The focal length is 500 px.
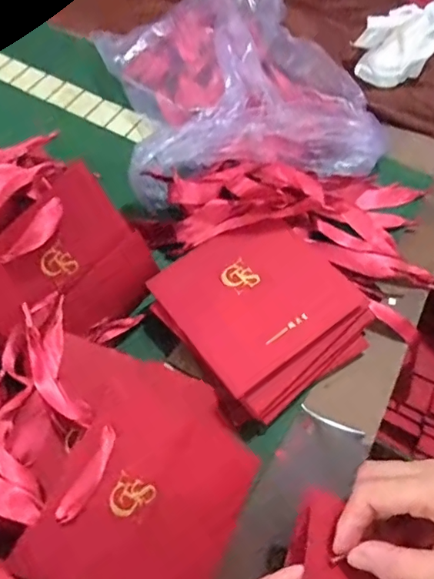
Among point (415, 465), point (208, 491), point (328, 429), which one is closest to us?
point (415, 465)

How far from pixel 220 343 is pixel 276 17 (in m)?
0.42

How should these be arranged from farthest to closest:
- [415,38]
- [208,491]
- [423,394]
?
[423,394], [415,38], [208,491]

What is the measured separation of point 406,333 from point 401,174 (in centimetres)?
19.4

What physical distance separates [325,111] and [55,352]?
33.9 centimetres

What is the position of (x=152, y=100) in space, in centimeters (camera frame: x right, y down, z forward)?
(-7.5, -22.0, 59.6)

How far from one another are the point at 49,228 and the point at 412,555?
1.103 feet

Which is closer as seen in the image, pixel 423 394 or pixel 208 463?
pixel 208 463

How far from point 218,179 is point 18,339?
0.25 m

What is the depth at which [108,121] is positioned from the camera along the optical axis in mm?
608

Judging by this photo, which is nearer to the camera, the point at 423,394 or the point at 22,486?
the point at 22,486

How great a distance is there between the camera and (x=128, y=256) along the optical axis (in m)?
0.44

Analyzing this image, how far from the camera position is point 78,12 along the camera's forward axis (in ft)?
3.61

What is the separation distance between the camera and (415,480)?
285 mm

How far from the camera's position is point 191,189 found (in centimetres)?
50.7

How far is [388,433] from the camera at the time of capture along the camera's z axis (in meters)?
0.66

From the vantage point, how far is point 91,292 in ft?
1.42

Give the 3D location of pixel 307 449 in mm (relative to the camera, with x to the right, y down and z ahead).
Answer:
(75, 132, 407)

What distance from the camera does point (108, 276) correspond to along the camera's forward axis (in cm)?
43.8

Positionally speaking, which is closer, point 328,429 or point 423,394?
point 328,429

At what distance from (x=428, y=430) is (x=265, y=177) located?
40.8 centimetres

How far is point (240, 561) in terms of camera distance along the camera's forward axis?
0.36 meters

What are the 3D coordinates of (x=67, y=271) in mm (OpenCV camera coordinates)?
(-124, -15, 417)
